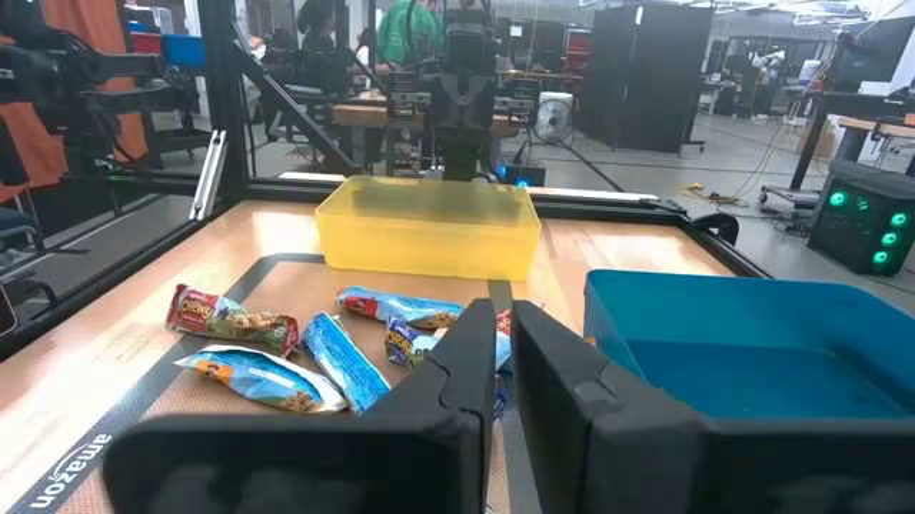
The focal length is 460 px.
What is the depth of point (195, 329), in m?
0.393
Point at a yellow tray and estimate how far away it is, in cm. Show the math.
Pixel: (402, 226)
Endpoints: (317, 220), (538, 235)
Apparent size = √((538 - 317)² + (235 - 220)²) = 222 px
Real size ≈ 24.8 cm
Distance from the camera = focal length · real size / apparent size = 460 · 24.8 / 222 = 51.4 cm
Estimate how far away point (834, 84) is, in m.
3.522
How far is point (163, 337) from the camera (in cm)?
39.3
